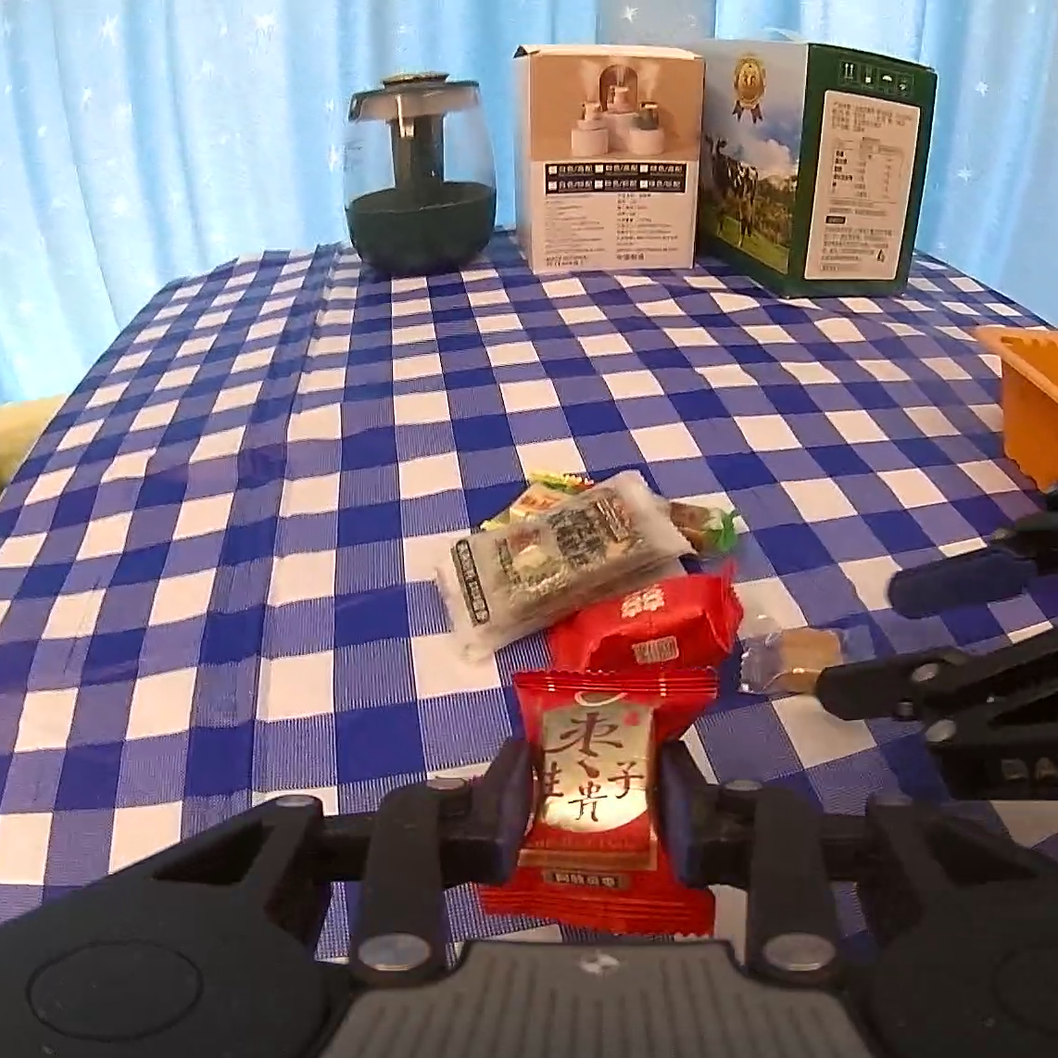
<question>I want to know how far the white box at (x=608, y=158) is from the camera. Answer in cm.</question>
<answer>45.8 cm.</answer>
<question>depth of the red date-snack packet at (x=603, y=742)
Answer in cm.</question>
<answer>Depth: 14.7 cm.</answer>
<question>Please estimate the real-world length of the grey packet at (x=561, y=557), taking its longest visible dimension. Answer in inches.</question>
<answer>Approximately 3.6 in.</answer>
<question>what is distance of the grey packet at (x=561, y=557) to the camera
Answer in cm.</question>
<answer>I'd estimate 23.8 cm.</answer>
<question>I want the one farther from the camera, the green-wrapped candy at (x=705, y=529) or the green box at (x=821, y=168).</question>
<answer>The green box, it's more distant.</answer>
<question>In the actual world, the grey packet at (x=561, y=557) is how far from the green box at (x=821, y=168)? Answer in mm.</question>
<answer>About 385 mm, straight-line.</answer>
